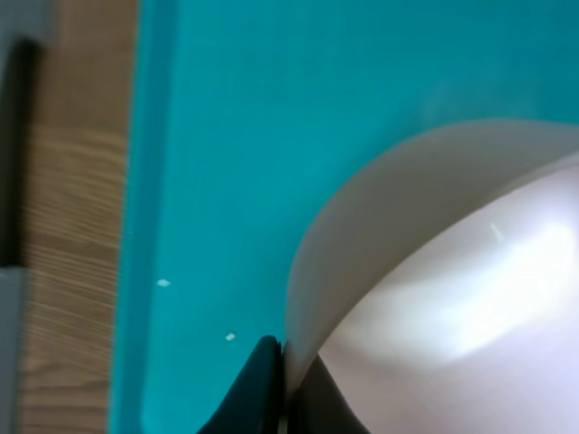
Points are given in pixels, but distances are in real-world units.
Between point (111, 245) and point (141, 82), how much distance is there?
102 millimetres

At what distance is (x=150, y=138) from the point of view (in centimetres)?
22.8

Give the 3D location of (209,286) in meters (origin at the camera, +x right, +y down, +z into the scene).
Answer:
(-0.047, 0.041, 0.230)

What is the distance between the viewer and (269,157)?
8.49 inches

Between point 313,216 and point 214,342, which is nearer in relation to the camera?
point 313,216

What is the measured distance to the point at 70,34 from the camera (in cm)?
24.0

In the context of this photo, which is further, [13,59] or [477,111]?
[13,59]

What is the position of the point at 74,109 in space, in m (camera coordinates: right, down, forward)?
(-0.136, -0.068, 0.243)

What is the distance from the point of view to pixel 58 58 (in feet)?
0.797

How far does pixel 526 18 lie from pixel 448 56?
37 mm

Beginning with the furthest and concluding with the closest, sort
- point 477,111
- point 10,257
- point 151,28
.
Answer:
point 10,257, point 151,28, point 477,111

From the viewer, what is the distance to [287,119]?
0.694 ft

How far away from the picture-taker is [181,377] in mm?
240

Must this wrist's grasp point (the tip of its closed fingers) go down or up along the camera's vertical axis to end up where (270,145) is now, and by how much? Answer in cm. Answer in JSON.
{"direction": "up", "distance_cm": 7.4}

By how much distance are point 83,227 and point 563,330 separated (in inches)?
9.97

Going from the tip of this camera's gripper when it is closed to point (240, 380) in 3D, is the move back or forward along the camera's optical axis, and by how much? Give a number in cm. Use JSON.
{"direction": "back", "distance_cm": 2.4}

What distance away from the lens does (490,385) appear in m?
0.128

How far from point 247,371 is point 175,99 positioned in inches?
7.47

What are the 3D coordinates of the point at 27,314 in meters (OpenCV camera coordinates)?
(-0.181, 0.067, 0.265)

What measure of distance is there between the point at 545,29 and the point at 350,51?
8.9 centimetres

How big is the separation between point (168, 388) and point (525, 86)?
0.848 feet

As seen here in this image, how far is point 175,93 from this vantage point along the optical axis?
0.226 meters

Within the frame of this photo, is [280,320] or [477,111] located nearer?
[477,111]

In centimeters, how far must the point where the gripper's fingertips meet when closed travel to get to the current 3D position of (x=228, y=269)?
13.6

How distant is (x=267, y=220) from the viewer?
0.718 ft

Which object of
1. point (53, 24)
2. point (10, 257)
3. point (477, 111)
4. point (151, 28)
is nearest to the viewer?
point (477, 111)

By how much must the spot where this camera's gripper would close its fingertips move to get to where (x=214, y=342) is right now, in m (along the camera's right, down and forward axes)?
(-0.043, 0.041, 0.138)
